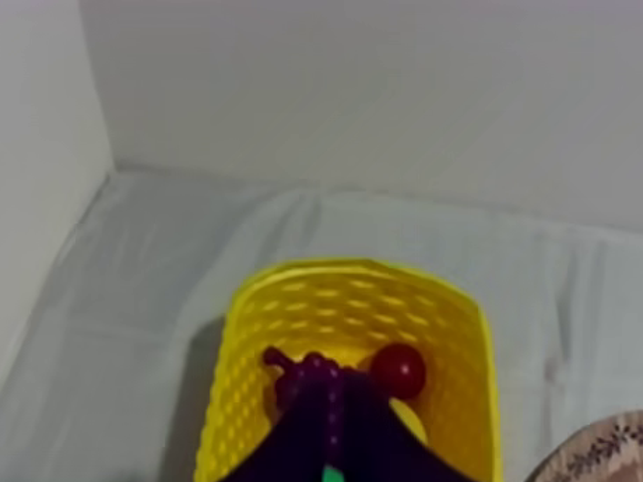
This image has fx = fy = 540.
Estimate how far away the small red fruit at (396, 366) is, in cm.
46.0
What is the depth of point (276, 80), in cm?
57.5
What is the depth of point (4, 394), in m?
0.465
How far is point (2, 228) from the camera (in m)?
0.462
